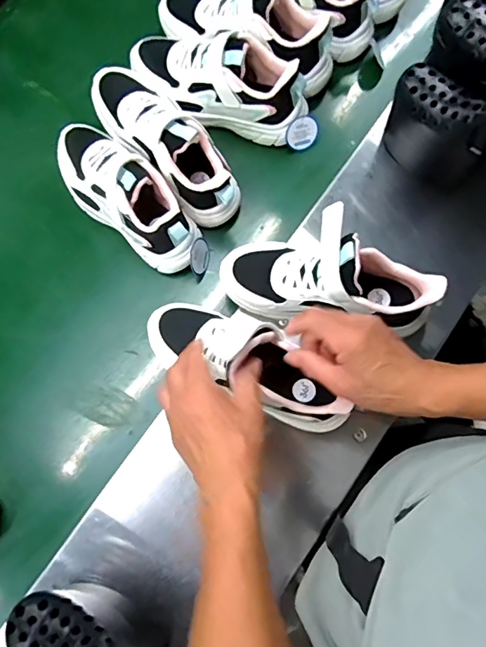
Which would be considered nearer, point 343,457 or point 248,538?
point 248,538

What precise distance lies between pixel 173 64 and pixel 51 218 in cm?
26.3

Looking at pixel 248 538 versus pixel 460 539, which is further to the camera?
pixel 248 538

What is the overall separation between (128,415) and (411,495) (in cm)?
35.7

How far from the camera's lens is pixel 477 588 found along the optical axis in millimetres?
252

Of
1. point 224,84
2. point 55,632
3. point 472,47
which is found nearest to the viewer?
point 55,632

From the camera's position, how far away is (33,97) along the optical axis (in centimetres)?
68.6

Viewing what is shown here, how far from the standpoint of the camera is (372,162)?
0.644 meters

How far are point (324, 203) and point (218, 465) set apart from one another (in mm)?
398

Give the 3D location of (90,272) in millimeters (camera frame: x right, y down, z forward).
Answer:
(-203, -68, 630)

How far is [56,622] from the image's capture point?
1.362 feet

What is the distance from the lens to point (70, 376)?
60.7 centimetres

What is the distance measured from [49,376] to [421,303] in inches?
17.92

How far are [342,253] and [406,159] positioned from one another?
0.783 ft

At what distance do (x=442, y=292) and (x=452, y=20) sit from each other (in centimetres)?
29.2

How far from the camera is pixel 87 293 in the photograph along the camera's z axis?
0.625 m

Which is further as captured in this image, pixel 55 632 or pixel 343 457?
pixel 343 457

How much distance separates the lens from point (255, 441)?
0.399 m

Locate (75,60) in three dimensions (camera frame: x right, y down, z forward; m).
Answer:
(-0.245, -0.385, 0.694)

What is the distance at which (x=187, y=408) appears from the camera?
410mm

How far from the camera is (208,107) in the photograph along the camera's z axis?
642 mm

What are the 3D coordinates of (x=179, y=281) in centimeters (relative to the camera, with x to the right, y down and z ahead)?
(-8.5, -5.6, 63.7)

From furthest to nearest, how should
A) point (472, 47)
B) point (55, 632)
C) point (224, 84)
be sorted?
1. point (224, 84)
2. point (472, 47)
3. point (55, 632)
